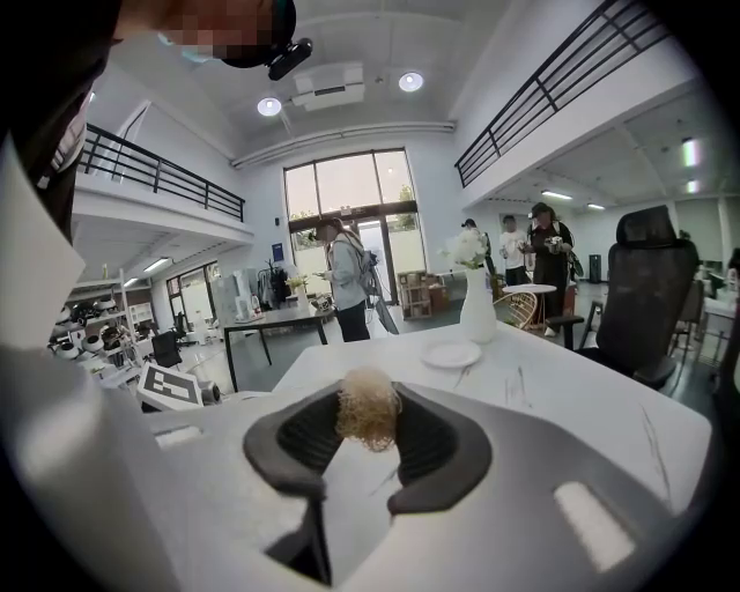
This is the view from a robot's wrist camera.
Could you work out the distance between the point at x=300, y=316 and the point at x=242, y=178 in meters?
5.17 m
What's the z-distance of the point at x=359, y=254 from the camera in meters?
1.43 m
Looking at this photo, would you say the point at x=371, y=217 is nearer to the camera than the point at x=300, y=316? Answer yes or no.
No
